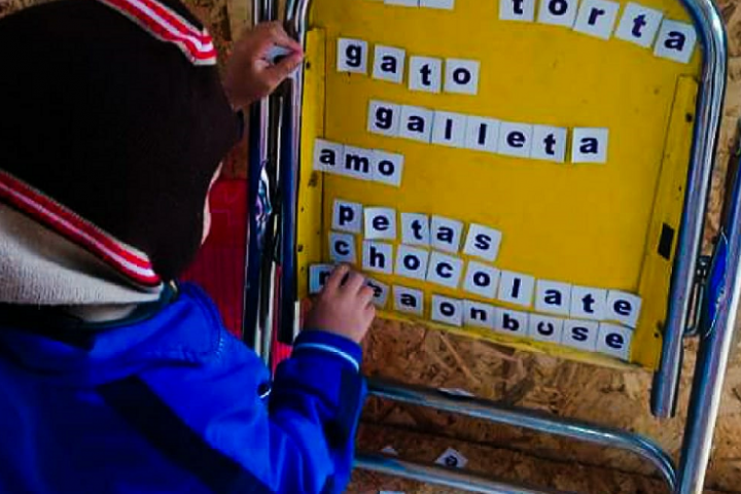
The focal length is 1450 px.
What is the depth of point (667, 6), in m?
1.255
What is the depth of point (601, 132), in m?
1.311
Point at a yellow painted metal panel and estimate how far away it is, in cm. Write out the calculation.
Pixel: (517, 92)
Opposite edges: (310, 33), (677, 218)
Size in the image = √((677 - 310)² + (218 - 33)²) = 411 px
Physical size ≈ 38.0 cm
Distance = focal length × physical size / size in the image = 1450 × 38.0 / 411 = 134.1 cm
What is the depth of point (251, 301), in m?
1.461
